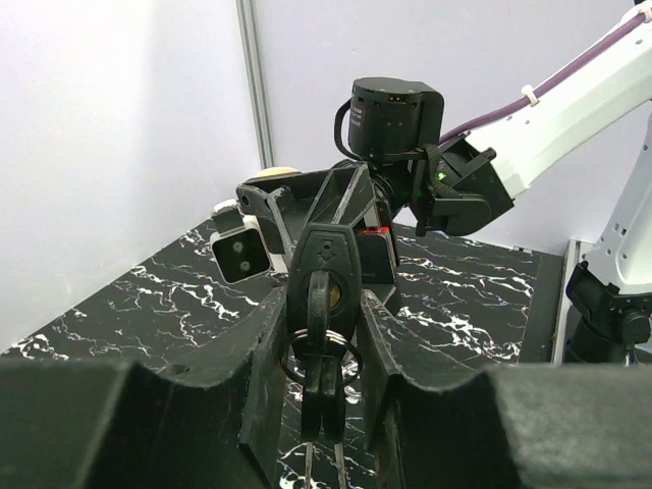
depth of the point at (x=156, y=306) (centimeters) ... 68.8
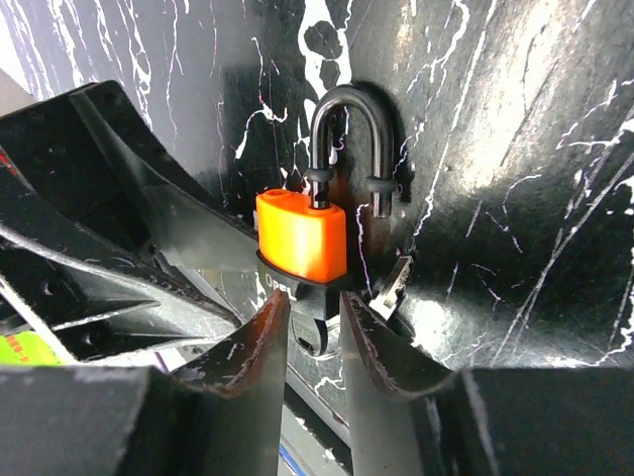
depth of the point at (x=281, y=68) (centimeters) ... 14.7
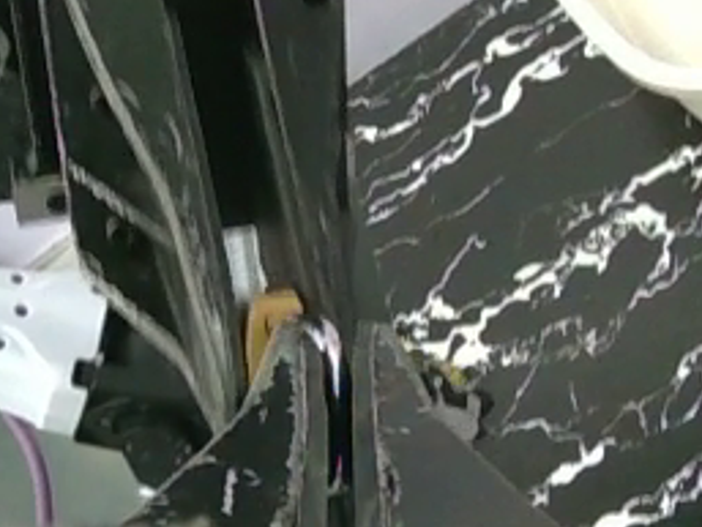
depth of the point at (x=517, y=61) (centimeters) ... 65.2
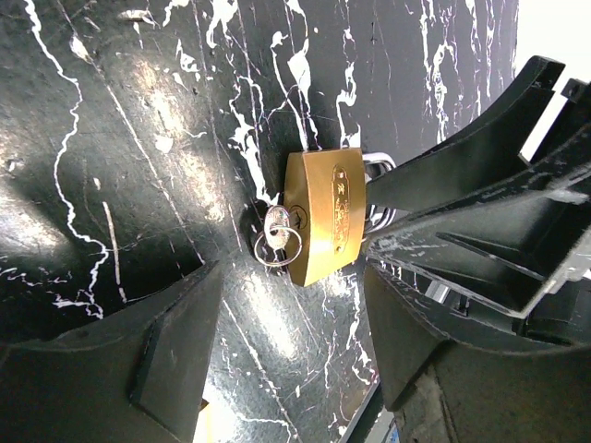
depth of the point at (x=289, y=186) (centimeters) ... 17.2
